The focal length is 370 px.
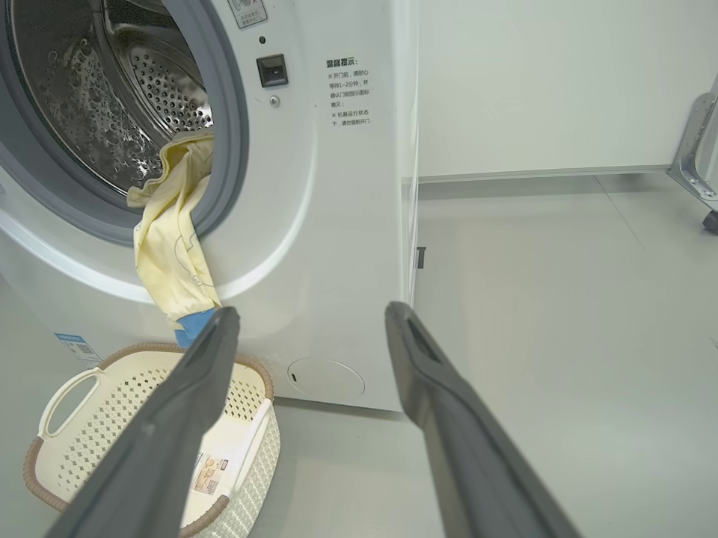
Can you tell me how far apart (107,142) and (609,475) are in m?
0.794

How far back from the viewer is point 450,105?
0.836 meters

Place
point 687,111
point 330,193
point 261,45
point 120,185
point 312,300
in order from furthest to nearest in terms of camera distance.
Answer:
point 687,111 > point 120,185 > point 312,300 > point 330,193 > point 261,45

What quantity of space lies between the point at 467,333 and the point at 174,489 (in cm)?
64.8

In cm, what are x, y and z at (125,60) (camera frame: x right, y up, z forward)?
(-36.8, 33.3, 53.5)

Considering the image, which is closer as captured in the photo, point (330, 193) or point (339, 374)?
point (330, 193)

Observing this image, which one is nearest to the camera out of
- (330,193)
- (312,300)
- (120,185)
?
(330,193)

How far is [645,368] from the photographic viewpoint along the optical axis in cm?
59.0

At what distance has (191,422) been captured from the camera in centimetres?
6.9

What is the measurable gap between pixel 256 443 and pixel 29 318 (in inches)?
31.25

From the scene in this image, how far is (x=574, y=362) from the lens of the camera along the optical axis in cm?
60.6

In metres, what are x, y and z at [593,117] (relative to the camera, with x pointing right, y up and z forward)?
(0.501, 0.326, 0.842)

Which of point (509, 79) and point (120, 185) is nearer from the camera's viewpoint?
point (120, 185)

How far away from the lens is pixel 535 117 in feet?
2.779

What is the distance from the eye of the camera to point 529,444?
511mm

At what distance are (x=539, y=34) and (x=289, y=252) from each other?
2.347 ft

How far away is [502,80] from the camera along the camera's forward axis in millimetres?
801

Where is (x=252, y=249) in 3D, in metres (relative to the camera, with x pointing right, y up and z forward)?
(-0.117, 0.021, 0.398)

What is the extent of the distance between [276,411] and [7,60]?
0.574 meters

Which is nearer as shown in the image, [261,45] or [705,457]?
[261,45]

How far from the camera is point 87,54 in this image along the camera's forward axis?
47.5 centimetres

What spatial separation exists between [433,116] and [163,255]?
0.683 metres

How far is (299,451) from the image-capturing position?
0.521m
